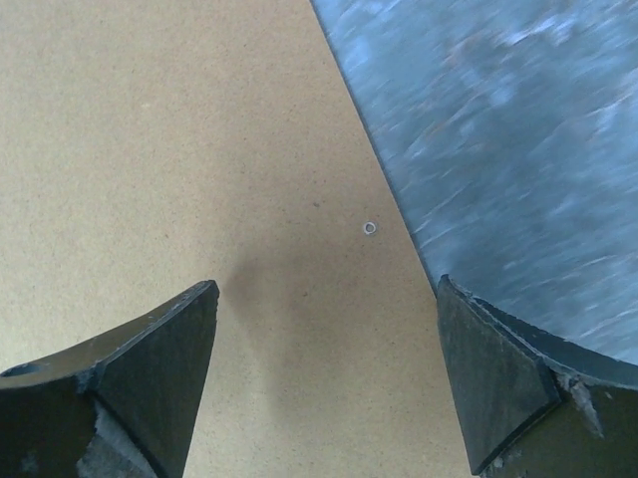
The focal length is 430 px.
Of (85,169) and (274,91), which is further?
(85,169)

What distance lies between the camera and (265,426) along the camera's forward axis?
181 millimetres

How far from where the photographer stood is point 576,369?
7.2 cm

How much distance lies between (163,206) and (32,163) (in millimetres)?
85

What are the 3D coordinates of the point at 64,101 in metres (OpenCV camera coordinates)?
(-0.123, -0.067, 0.211)

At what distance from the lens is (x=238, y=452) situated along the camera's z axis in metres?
0.19

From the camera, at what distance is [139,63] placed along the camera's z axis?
19.4 cm

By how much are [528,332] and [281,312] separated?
0.10 metres

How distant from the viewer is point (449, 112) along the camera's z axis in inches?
5.86

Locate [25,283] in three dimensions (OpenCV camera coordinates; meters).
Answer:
(-0.153, 0.023, 0.227)

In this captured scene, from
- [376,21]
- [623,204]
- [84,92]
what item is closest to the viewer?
[623,204]

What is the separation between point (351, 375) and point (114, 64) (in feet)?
0.57

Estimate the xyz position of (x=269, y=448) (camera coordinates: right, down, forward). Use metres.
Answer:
(-0.021, 0.088, 0.181)

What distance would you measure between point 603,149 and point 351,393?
0.12 meters

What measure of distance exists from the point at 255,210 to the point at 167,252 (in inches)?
1.89

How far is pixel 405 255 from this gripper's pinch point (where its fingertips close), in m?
0.03

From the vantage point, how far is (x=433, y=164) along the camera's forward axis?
15.2 cm

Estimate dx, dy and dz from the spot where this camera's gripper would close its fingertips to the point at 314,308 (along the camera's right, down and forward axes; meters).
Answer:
(-0.004, 0.010, 0.021)

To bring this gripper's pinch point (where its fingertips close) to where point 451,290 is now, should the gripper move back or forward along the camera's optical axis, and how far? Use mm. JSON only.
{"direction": "back", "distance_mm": 19}

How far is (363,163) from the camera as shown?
160 millimetres

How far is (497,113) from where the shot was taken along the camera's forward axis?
0.470ft

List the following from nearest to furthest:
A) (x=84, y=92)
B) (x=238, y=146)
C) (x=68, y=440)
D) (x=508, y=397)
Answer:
(x=68, y=440) → (x=508, y=397) → (x=238, y=146) → (x=84, y=92)

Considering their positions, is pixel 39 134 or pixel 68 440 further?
pixel 39 134

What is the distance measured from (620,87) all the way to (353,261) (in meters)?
0.10

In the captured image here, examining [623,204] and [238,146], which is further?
[238,146]

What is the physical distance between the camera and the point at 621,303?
13.4 centimetres

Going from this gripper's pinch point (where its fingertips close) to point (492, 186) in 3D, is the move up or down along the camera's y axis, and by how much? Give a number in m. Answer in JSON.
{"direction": "up", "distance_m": 0.035}
